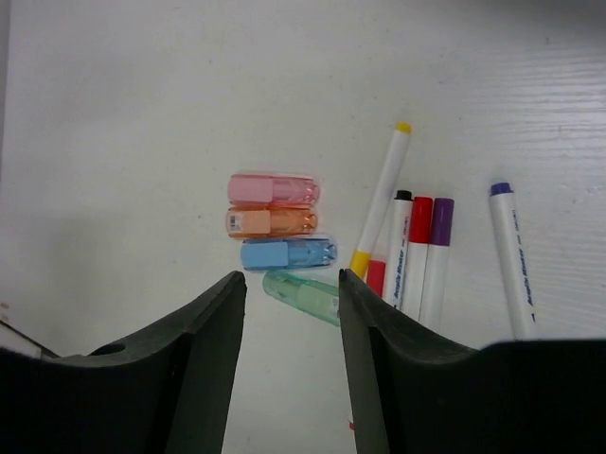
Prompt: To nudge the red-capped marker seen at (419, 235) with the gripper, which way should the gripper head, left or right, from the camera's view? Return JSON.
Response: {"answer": "right"}

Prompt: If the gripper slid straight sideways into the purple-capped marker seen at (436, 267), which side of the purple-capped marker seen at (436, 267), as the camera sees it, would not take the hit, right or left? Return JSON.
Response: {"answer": "right"}

